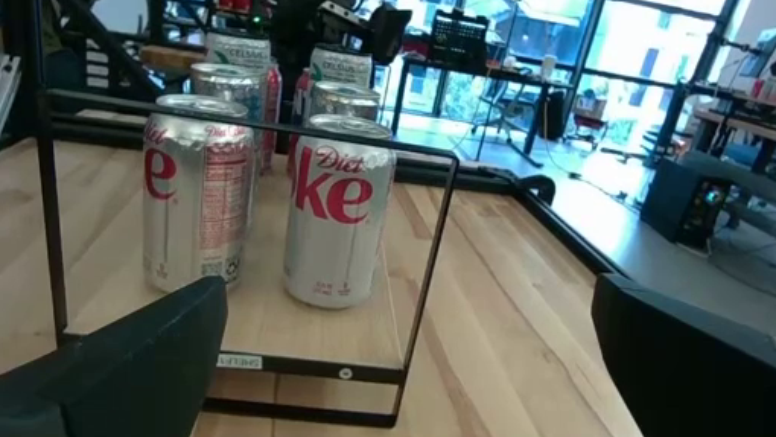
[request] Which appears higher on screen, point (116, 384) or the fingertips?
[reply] The fingertips
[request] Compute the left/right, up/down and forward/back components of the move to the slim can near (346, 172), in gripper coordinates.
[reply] Left by 2.7 cm, then down by 2.3 cm, then forward by 19.6 cm
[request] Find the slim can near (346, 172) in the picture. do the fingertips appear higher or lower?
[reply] Lower
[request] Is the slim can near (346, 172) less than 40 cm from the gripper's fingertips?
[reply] Yes
